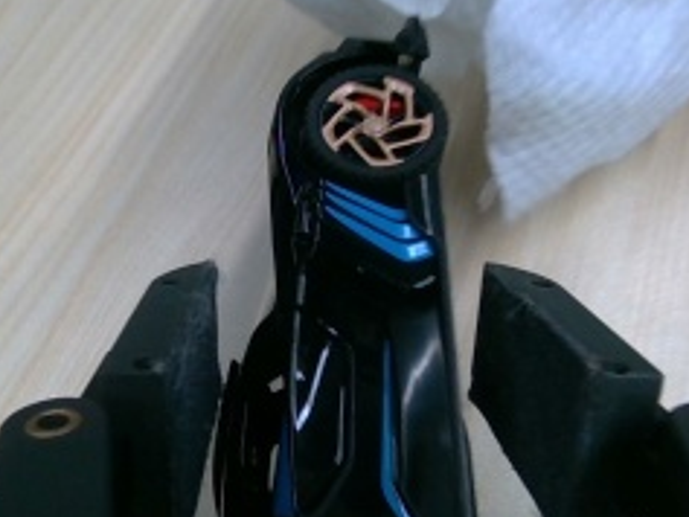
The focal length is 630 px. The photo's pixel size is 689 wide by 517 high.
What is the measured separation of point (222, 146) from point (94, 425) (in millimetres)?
125

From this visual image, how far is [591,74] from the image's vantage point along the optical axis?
5.35 inches

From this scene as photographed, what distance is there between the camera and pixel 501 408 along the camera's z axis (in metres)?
0.093

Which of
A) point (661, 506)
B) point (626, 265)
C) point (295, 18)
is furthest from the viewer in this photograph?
point (295, 18)

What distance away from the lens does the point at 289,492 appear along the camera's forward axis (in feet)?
0.248

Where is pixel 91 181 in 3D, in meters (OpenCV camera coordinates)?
(-0.071, -0.022, 0.173)

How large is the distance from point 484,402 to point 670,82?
0.304ft

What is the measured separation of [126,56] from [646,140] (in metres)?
0.153

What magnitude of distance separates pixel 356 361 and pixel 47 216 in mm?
123

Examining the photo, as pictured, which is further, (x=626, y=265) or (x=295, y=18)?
(x=295, y=18)

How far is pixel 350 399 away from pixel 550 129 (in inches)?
3.53

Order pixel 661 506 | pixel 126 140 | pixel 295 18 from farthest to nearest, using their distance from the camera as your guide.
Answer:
pixel 295 18 → pixel 126 140 → pixel 661 506

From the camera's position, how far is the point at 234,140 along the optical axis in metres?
0.178

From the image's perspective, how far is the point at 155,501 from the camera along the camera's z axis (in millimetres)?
70

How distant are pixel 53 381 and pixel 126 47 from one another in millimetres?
109

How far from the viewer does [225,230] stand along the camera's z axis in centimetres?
16.4

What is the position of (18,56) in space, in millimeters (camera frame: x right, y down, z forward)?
(-105, -65, 196)

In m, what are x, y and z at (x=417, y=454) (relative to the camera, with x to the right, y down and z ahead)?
(0.009, 0.024, 0.078)

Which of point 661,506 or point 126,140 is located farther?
point 126,140

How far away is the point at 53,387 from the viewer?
0.145 meters

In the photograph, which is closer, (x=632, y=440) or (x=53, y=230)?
(x=632, y=440)

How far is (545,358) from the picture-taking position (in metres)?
0.081

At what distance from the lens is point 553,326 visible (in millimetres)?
79
